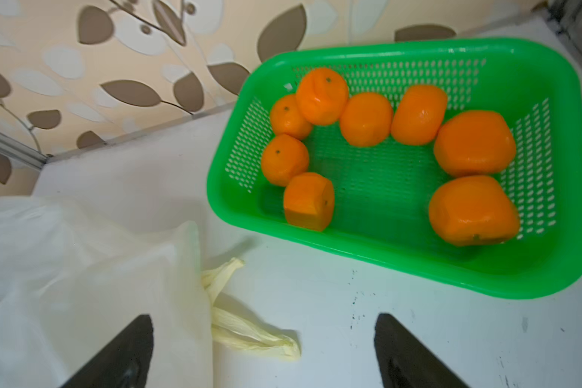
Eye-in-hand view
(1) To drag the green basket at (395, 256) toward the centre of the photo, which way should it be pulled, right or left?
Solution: left
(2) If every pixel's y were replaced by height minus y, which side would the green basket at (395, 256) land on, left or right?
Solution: right
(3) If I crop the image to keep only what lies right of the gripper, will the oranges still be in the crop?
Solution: yes
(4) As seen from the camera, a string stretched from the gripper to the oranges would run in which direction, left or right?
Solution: right
